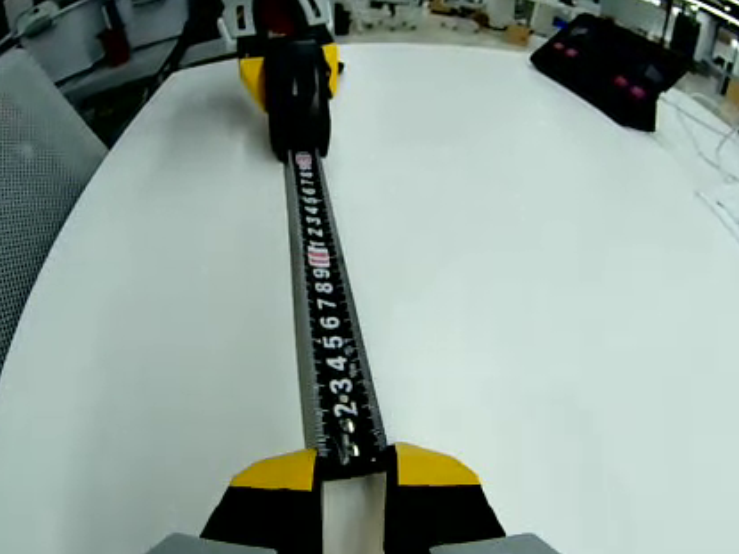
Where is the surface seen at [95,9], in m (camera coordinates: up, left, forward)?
(0.855, 0.881, 0.738)

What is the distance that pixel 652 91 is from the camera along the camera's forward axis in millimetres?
322

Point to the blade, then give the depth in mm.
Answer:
(328,341), 149 mm

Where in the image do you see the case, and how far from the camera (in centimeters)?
(300, 88), 23.8 centimeters

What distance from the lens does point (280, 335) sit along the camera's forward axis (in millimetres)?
164

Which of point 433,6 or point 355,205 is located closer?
point 355,205

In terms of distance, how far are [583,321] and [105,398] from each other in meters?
0.235

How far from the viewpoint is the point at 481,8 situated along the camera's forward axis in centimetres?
349.3

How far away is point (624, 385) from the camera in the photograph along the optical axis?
0.485 ft

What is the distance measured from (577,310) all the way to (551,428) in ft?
0.224

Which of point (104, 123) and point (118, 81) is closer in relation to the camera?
point (118, 81)

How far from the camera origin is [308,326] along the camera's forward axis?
153 mm

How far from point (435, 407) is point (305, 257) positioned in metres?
0.092

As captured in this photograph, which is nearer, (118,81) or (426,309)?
(426,309)

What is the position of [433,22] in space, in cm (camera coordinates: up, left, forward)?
(284.2, -74.8, 349.3)

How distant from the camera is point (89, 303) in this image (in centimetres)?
16.7

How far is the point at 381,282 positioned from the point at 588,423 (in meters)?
0.120

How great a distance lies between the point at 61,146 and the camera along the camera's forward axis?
0.255 metres

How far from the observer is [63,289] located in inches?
6.76
